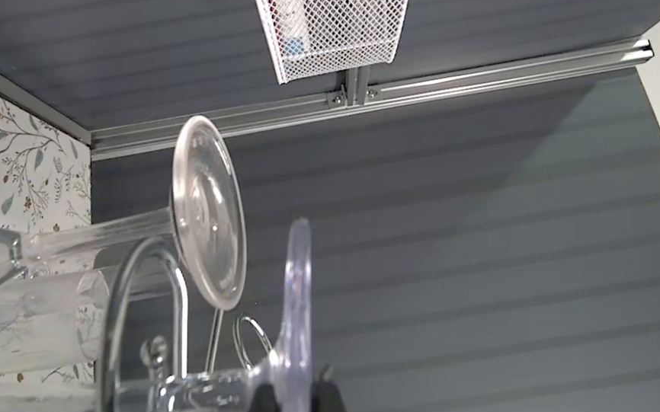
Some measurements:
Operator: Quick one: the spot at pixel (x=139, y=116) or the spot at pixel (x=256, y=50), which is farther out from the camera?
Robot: spot at pixel (x=139, y=116)
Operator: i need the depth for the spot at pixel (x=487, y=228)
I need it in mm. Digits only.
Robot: 851
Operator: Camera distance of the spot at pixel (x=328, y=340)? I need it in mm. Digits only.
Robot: 833
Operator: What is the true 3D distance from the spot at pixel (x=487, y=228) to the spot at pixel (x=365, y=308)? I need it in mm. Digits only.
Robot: 228
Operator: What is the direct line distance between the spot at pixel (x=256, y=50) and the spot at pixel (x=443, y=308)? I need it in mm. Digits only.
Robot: 464
